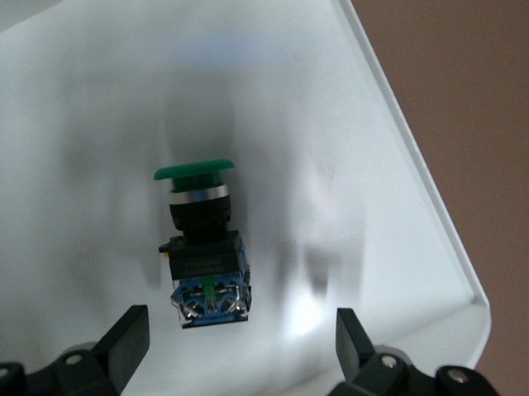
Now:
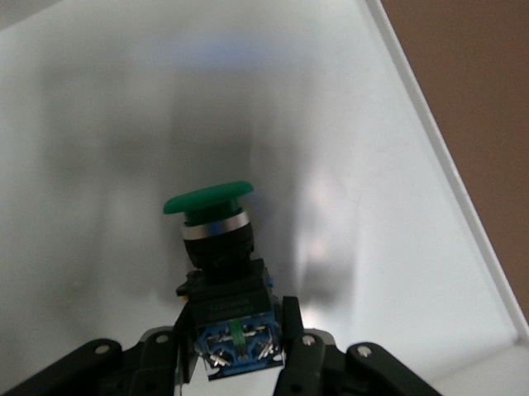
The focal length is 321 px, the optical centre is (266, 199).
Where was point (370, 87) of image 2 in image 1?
[343, 76]
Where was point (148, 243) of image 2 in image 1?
[147, 218]
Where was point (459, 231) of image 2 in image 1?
[424, 204]
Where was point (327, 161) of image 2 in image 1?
[305, 142]
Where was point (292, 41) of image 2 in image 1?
[271, 35]
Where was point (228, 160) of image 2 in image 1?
[216, 143]
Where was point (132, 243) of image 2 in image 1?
[133, 218]
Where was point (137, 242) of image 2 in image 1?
[137, 217]
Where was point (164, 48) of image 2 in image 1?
[157, 43]
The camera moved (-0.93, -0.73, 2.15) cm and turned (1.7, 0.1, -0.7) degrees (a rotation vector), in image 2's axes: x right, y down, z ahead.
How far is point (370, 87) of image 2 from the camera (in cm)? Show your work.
Match in image 1: (343, 76)
Lens distortion: small
Without the rotation = (343, 76) rotated by (-1.7, -0.1, 0.7) degrees = (343, 88)
Disparity in x = 343 - 370 = -27 px
Pixels from centre = 343 - 266 = 77 px
Depth = (focal length · move right - pixels from centre · move ahead) / disparity = (321 · (-0.93) - 77 · 2.15) / (-27) = (-298.53 - 165.55) / (-27) = -464.08 / (-27) = 17.2 cm
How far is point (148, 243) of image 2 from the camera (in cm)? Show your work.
Match in image 1: (147, 218)
Lens distortion: small
Without the rotation = (147, 218) rotated by (-1.7, -0.1, 0.7) degrees = (146, 226)
Disparity in y = 226 - 243 = -17 px
Pixels from centre = 226 - 199 = 27 px
Depth = (focal length · move down - pixels from centre · move ahead) / disparity = (321 · (-0.73) - 27 · 2.15) / (-17) = (-234.33 - 58.05) / (-17) = -292.38 / (-17) = 17.2 cm
